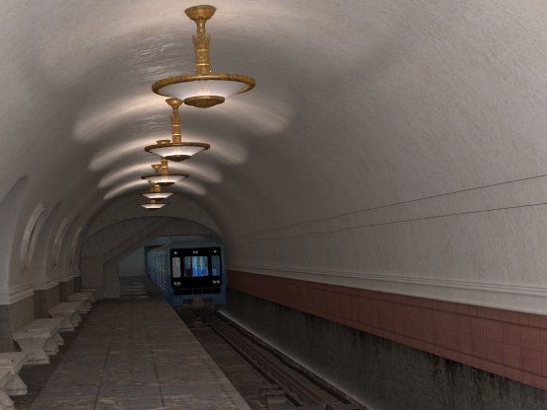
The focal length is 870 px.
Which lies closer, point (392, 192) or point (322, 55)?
point (322, 55)

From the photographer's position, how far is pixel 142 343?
1614 centimetres

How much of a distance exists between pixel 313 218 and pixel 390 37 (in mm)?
8637

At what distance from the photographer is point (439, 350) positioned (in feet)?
35.1

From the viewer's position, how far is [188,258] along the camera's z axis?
32.3 metres

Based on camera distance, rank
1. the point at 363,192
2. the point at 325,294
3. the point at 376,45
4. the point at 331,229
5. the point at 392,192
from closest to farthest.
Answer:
the point at 376,45
the point at 392,192
the point at 363,192
the point at 331,229
the point at 325,294

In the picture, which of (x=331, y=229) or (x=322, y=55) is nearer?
(x=322, y=55)

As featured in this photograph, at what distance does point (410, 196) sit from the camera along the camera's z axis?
35.9 feet

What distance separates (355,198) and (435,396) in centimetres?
337

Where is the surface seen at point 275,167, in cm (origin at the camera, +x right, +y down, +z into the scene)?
(3, -71, 1667)

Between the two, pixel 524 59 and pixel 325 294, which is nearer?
pixel 524 59

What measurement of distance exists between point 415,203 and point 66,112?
4.50 m

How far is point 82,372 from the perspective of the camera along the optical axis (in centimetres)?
1237

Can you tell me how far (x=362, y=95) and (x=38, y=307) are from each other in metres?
11.7

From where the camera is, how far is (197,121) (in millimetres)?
15497

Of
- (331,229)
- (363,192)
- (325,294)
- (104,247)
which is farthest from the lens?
(104,247)

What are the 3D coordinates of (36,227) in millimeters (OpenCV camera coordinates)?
(-4273, 395, 15495)

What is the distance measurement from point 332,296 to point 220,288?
54.6 ft

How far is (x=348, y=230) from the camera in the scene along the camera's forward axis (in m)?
14.4

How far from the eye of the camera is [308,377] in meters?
17.7

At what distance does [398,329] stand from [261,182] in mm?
7419

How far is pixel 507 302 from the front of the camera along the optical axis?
8742 mm

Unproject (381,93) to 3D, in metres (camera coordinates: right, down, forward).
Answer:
(1.14, -1.18, 9.51)
